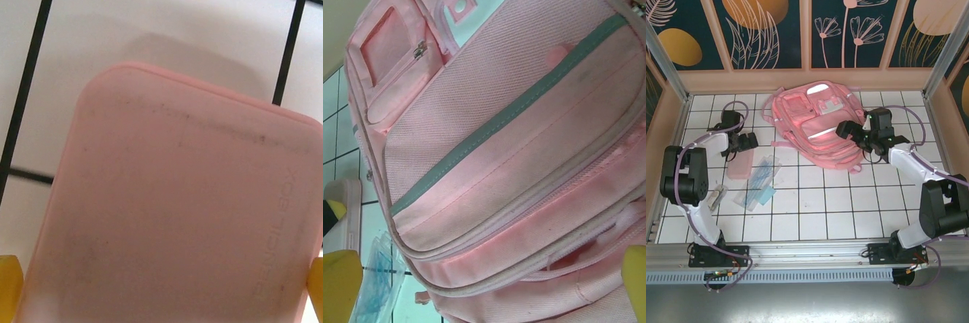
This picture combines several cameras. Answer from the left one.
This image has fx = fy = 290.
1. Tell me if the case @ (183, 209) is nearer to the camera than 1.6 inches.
nope
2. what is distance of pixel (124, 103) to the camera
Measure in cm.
8.6 centimetres
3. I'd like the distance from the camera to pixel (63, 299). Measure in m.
0.087 metres
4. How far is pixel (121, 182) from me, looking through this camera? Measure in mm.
88 millimetres
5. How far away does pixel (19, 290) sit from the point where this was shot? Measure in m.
0.093 metres
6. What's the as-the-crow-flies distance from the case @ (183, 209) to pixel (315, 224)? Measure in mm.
44 millimetres
